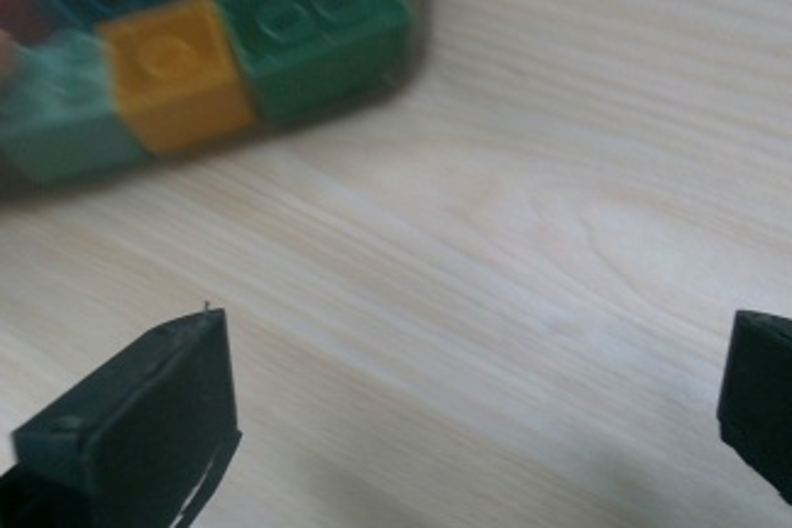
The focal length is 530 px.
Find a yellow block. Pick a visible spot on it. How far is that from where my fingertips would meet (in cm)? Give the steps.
Where the fingertips would meet: pixel (471, 324), depth ≈ 11.2 cm
Yellow block: pixel (179, 94), depth ≈ 13.8 cm
Forward = object depth - fingertip depth = 13.8 - 11.2 = 2.6 cm
Right of the fingertips ≈ -7.4 cm
Down from the fingertips ≈ -5.9 cm
Straight-line distance = √(forward² + right² + down²) = √(2.6² + (-7.4)² + (-5.9)²) = 9.8 cm
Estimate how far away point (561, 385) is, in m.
0.12
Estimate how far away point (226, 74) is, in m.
0.14
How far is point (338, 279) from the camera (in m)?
0.14
